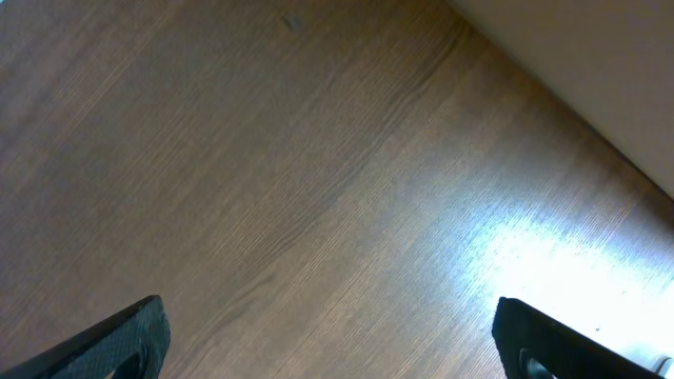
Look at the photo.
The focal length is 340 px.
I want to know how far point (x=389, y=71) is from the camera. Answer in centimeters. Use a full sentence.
Point (x=389, y=71) appears at a camera distance of 40cm.
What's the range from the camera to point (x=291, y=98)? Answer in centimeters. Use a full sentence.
In camera coordinates, point (x=291, y=98) has a depth of 39cm.
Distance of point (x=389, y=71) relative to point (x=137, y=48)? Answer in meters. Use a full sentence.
A string stretched from point (x=137, y=48) to point (x=389, y=71) would measure 0.29m.
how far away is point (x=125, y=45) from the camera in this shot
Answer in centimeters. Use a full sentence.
The distance between the lens and point (x=125, y=45) is 38cm.
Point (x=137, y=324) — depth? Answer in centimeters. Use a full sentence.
In this image, the depth of point (x=137, y=324) is roughly 8cm.
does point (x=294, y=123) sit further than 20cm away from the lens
yes
